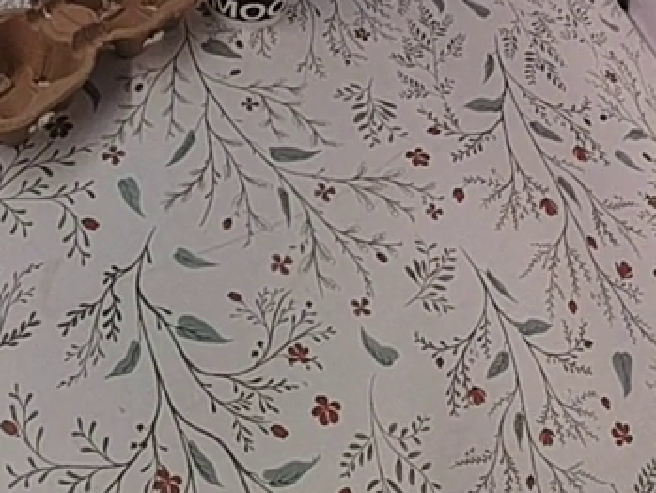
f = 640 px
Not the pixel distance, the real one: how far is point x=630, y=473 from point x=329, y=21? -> 41 cm.
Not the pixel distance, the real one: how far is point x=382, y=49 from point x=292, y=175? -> 16 cm.
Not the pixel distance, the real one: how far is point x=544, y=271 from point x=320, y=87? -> 21 cm.
